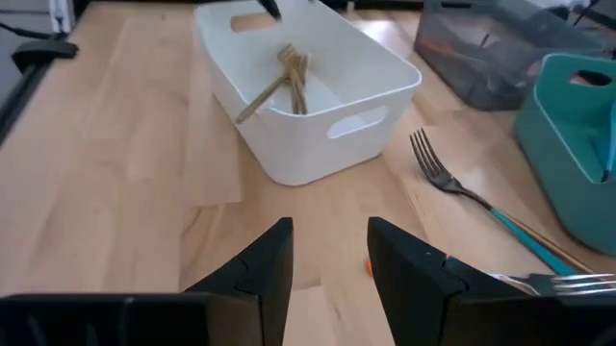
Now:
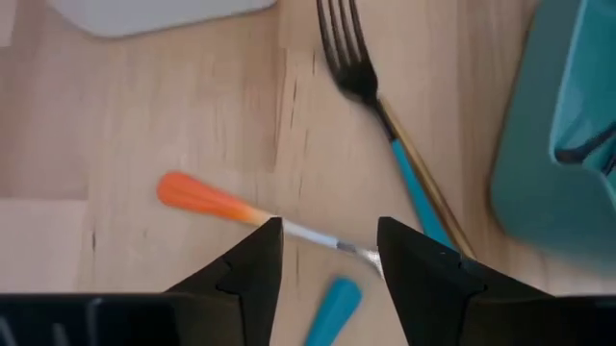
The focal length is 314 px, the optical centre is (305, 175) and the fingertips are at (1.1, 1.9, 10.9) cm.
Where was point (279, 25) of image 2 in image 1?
[387, 163]
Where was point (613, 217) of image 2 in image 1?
out of view
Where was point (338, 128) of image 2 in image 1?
[452, 210]
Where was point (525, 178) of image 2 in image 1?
[585, 203]
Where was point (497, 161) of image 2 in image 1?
[556, 208]
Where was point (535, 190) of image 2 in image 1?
[599, 205]
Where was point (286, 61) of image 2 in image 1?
[401, 179]
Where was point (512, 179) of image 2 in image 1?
[577, 209]
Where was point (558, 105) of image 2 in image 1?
[571, 154]
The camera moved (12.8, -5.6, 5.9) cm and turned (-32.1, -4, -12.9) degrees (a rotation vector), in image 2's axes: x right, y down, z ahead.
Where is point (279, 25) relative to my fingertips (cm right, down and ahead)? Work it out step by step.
In image 1: (387, 163)
Lens distortion: small
Without the rotation = (387, 163) rotated by (32.1, 4, 12.9) degrees = (453, -12)
Disparity in x = 453 - 279 = 174 px
Pixels from centre = 453 - 305 = 148 px
Depth = (focal length × move right - pixels from centre × move ahead) / disparity = (314 × 12.8 - 148 × 5.9) / 174 = (4019.2 - 873.2) / 174 = 3146 / 174 = 18.1 cm
Right of the camera = (x - centre x) × depth / focal length = (279 - 305) × 18.1 / 314 = -1.5 cm
Down from the camera = (y - centre y) × depth / focal length = (25 - 175) × 18.1 / 314 = -8.6 cm
Offset = (right, down, depth) - fingertips = (-1.5, -8.6, 18.1) - (1.1, 1.9, 10.9) = (-2.6, -10.5, 7.2) cm
Between the fingers? no
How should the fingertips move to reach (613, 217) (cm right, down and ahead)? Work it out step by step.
In image 1: out of view, so can't triangulate
Depth by eye ≈ 11.1 cm
Right of the camera ≈ 11.1 cm
Down from the camera ≈ 1.5 cm
Offset = (right, down, depth) - fingertips = (11.1, 1.5, 11.1) - (1.1, 1.9, 10.9) = (10.0, -0.4, 0.2) cm
Between the fingers? no
